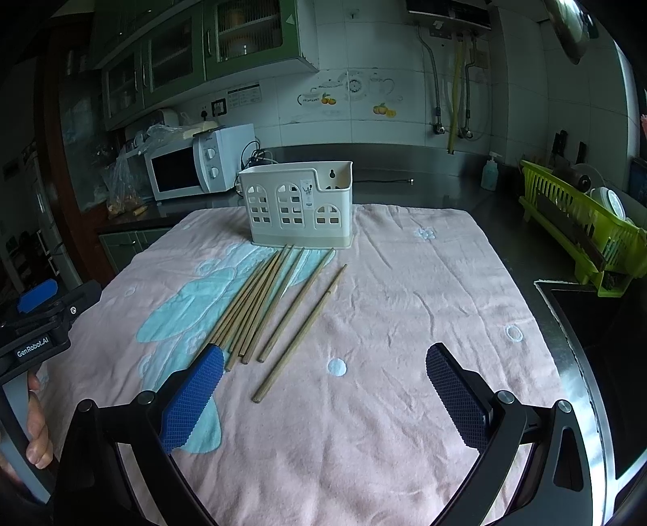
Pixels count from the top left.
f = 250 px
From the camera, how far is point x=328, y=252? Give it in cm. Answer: 43.4cm
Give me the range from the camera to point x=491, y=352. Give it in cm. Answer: 22.7cm
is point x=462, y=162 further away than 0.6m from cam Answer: Yep
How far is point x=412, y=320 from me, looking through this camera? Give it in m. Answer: 0.284m
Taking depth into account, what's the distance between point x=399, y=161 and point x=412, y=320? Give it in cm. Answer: 93.7cm
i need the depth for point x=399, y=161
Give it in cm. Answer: 102.2cm
